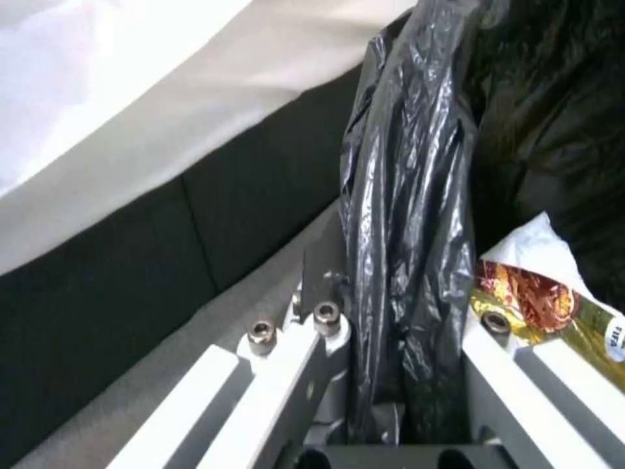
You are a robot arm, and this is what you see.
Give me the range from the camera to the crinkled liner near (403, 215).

95 millimetres.

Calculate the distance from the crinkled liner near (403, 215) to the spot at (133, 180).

170 millimetres.

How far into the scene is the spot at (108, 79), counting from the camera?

127 millimetres.

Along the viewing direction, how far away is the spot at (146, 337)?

270 millimetres.

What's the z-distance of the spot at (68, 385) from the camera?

236 millimetres.

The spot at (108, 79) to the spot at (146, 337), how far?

191 millimetres.

